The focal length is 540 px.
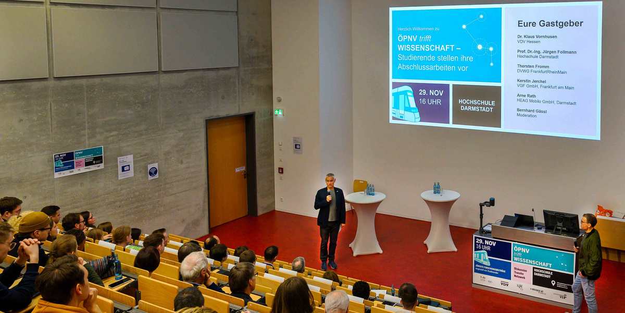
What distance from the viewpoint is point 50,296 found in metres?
3.03

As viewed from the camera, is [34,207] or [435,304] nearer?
[435,304]

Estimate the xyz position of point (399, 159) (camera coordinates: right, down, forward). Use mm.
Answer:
(1779, 58, 10922)

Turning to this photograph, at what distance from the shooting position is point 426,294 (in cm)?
748

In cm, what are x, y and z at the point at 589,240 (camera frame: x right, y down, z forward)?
(318, 97, 616)

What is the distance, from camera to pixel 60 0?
7.36 meters

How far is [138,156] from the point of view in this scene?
28.3ft

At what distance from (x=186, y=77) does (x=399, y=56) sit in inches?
161

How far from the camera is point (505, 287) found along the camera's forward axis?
7.30 meters

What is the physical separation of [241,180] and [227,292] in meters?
6.25

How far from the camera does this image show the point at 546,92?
8961 mm

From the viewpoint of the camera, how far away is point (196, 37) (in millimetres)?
9469

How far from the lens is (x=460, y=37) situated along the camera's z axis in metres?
9.75

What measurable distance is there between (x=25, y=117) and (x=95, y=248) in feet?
8.83

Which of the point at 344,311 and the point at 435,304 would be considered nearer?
the point at 344,311

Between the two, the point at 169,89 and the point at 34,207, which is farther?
the point at 169,89

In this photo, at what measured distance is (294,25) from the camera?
35.5 feet

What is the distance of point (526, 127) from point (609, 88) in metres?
1.40

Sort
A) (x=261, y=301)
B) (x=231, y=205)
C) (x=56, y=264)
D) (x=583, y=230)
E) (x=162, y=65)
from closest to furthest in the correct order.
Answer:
(x=56, y=264)
(x=261, y=301)
(x=583, y=230)
(x=162, y=65)
(x=231, y=205)

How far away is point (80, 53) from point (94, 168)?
1669mm

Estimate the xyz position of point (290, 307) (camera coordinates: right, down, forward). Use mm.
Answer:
(-136, 929, 3299)

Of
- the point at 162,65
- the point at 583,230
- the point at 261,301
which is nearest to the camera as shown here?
the point at 261,301

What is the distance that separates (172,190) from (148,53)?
2357mm
